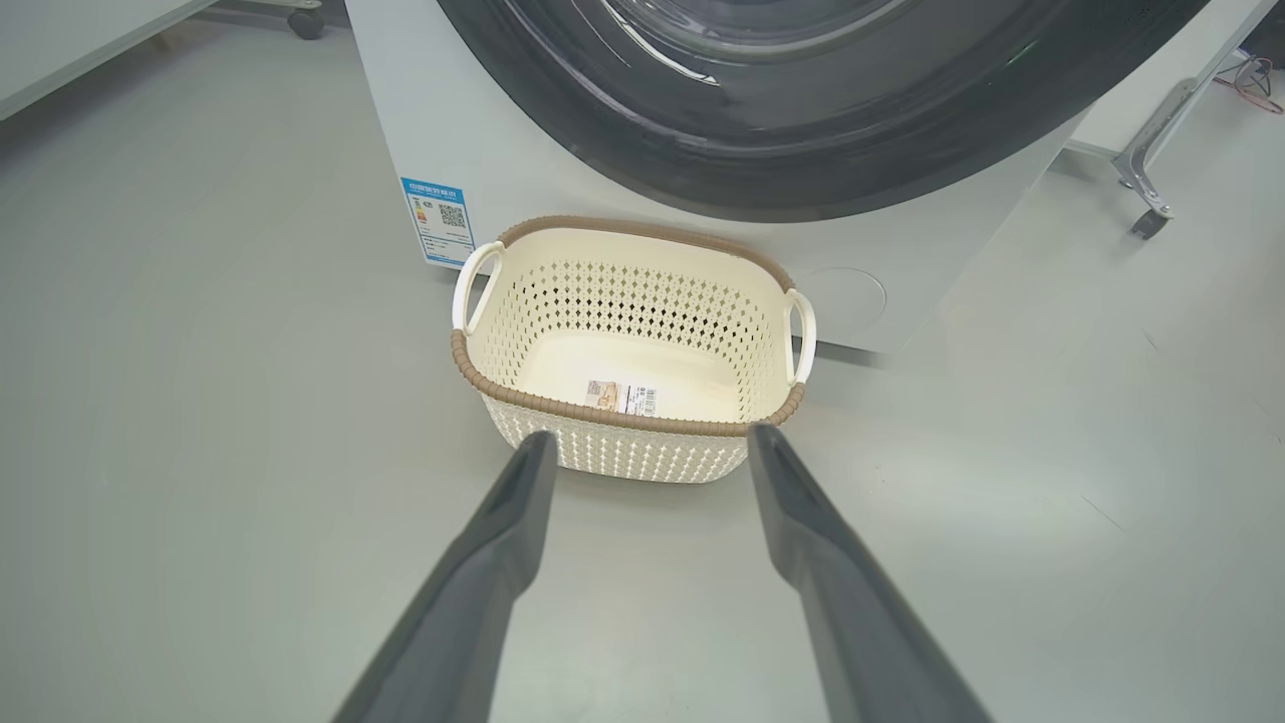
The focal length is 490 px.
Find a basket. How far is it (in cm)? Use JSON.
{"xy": [622, 347], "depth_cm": 54.3}
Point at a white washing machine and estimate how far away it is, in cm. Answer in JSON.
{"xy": [836, 132], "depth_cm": 34.1}
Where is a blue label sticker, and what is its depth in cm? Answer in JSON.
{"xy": [435, 202], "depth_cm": 49.6}
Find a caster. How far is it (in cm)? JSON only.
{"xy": [305, 28], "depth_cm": 88.7}
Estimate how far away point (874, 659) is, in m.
0.061
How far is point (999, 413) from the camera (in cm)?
56.4
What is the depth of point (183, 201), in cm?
62.0
